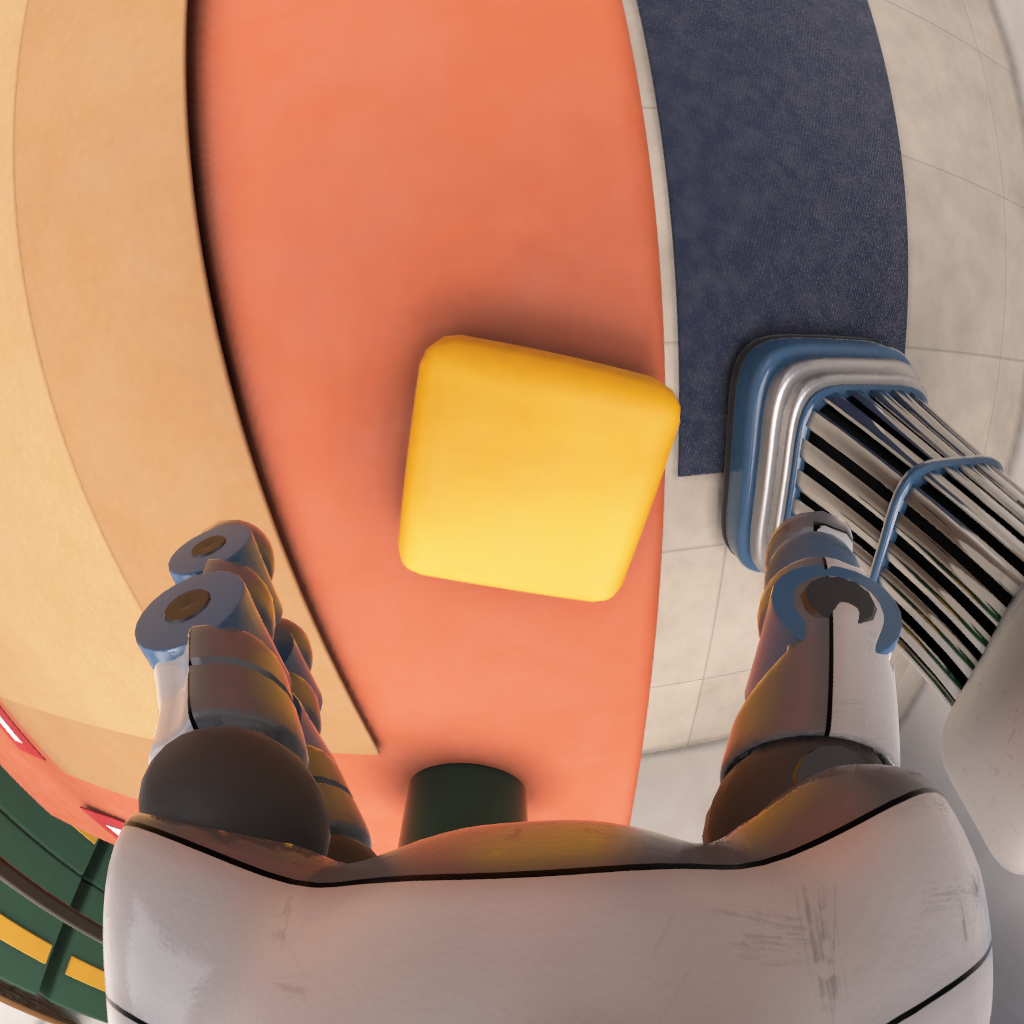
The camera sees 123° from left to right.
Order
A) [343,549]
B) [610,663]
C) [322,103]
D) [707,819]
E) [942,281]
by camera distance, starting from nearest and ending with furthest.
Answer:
[707,819] → [322,103] → [343,549] → [610,663] → [942,281]

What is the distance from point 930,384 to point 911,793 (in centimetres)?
144.7

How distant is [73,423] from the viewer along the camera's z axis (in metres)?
0.179

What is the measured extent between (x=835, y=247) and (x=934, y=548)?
2.341ft

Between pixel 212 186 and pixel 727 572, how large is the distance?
1.269 m

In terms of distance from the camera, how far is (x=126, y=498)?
0.659 ft

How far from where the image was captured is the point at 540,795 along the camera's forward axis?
0.338 meters

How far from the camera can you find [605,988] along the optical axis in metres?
0.018

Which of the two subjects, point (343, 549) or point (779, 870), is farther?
point (343, 549)

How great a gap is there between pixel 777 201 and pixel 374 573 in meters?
1.042

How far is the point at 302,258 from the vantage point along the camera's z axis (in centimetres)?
16.5

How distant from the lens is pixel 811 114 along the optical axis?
626 millimetres

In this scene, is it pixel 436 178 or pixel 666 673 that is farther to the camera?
pixel 666 673

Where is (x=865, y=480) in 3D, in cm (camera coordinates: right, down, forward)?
(57.0, -5.1, 62.5)

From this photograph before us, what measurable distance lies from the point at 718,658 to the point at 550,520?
1.357 m

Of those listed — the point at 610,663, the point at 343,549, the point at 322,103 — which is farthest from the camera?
the point at 610,663

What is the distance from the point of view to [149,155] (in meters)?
0.122

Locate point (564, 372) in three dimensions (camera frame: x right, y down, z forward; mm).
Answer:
(18, -48, 160)

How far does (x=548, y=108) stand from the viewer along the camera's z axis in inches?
5.46

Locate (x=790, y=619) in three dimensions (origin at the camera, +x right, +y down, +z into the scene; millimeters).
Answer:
(47, 18, 70)

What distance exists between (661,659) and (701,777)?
54.7 centimetres

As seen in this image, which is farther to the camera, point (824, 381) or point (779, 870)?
point (824, 381)

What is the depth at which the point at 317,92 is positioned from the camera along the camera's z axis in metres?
0.130
